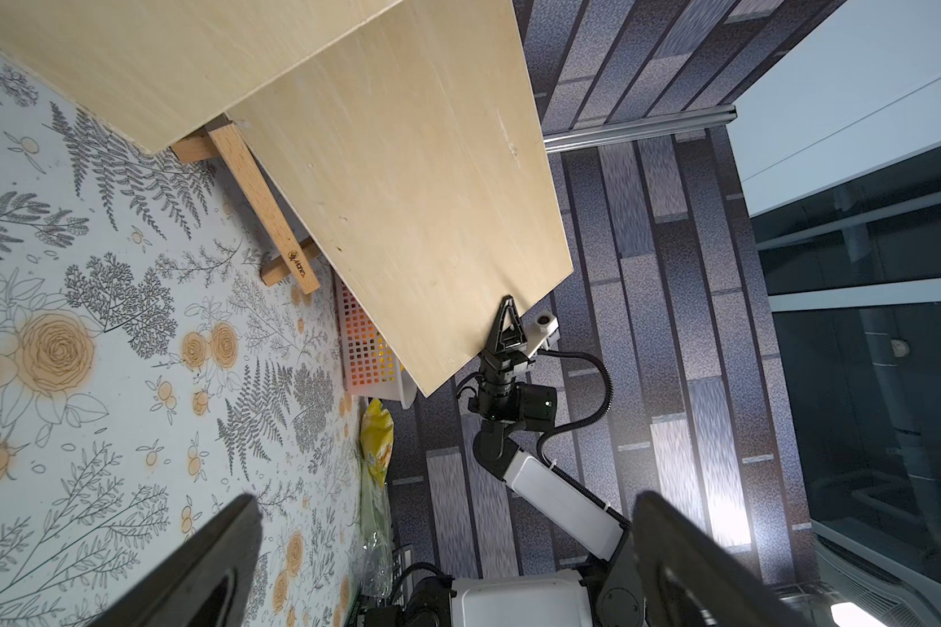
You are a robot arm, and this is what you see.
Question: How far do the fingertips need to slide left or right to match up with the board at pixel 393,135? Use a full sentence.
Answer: Laterally, the board at pixel 393,135 lies away from the gripper tips by 2.0 inches left.

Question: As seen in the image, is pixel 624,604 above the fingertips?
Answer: No.

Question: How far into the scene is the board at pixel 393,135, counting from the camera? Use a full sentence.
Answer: In this image, the depth of the board at pixel 393,135 is roughly 15.4 inches.

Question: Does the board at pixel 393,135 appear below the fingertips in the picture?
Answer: No.

